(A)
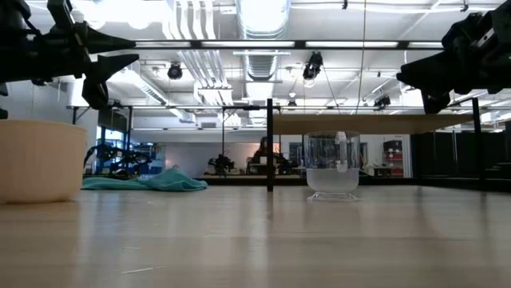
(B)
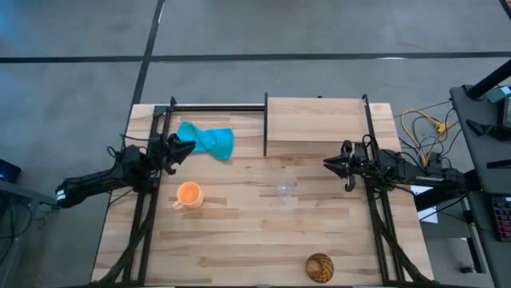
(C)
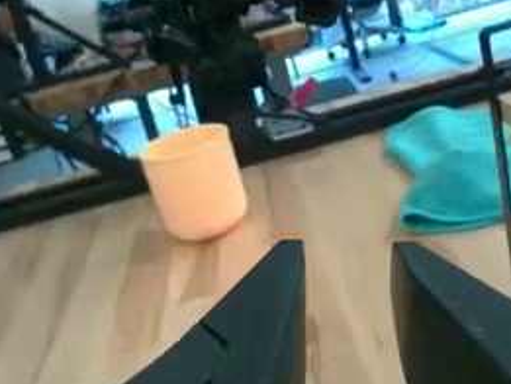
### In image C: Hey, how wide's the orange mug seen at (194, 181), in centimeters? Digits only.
8.2

